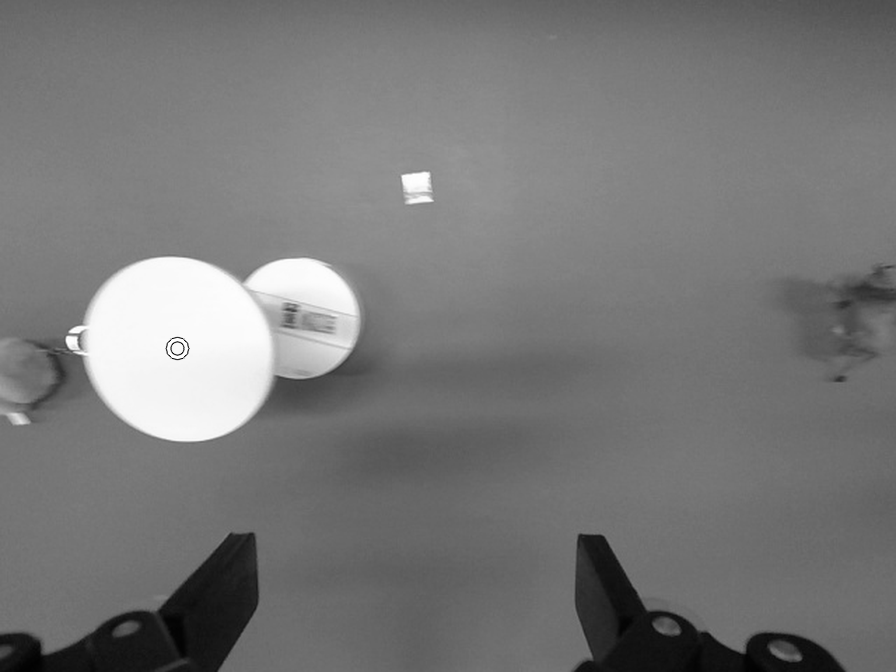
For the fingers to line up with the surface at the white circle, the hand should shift 15.9 cm to the left.
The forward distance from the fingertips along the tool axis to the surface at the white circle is 17.2 cm.
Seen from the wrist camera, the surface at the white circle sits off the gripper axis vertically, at 4.3 cm up.
